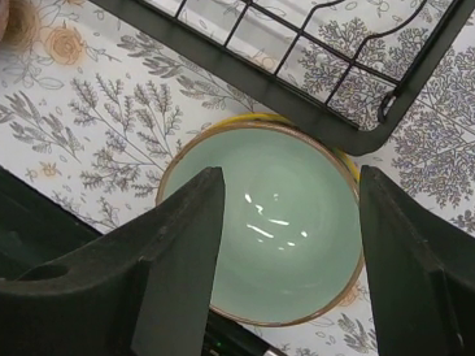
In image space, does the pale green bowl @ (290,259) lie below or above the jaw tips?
below
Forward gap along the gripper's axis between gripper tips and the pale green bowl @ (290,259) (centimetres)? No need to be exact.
~5 centimetres
